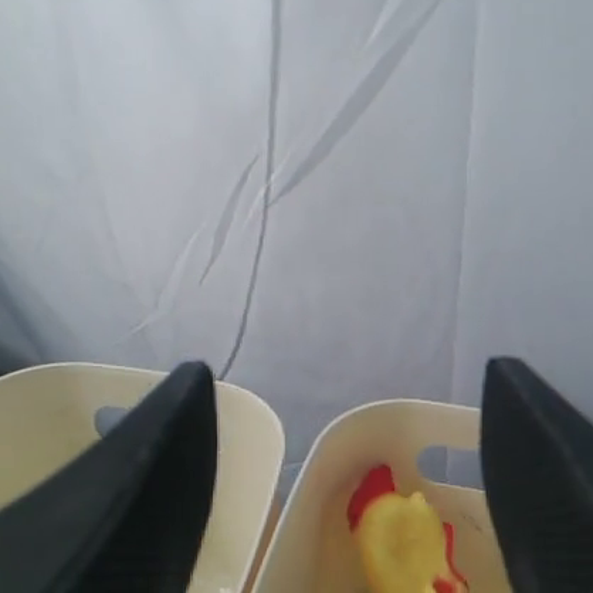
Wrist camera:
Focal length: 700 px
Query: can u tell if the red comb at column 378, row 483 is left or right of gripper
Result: For the red comb at column 378, row 483, it's right.
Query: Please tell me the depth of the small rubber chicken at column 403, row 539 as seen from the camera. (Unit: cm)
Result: Maybe 36.7 centimetres.
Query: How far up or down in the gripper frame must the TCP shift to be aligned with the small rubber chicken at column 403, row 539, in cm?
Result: That's 21.1 centimetres down, gripper frame.
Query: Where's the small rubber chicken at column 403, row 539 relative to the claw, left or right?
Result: Pretty sure it's right.
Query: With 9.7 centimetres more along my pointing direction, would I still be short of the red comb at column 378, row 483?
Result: yes
